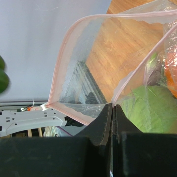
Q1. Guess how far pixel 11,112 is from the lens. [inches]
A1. Maybe 20.4 in.

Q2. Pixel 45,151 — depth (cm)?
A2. Approximately 3.4 cm.

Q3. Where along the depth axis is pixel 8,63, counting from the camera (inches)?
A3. Looks like 28.9 in.

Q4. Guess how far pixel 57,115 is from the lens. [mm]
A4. It's 557 mm away.

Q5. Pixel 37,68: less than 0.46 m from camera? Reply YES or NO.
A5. NO

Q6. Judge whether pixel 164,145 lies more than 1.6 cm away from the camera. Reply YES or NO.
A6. YES

